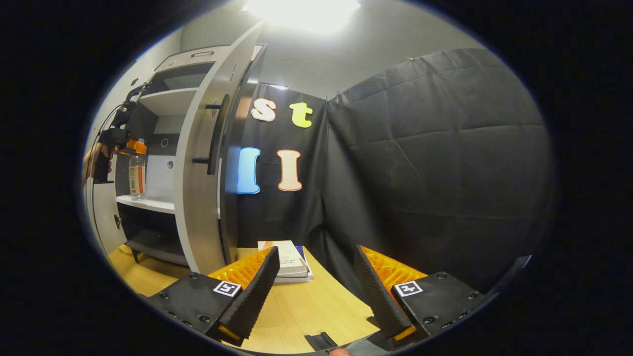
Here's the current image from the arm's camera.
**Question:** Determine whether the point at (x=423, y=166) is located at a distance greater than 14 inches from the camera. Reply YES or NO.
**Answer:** YES.

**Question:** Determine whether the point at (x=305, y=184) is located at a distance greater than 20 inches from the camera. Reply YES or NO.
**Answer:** YES.

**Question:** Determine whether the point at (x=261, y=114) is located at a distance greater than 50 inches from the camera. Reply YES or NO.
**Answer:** NO.

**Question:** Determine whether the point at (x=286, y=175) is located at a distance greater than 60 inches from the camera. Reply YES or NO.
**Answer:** NO.

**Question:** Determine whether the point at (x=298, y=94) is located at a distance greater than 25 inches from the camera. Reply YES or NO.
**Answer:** YES.

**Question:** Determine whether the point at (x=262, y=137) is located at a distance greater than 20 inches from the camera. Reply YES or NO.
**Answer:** YES.

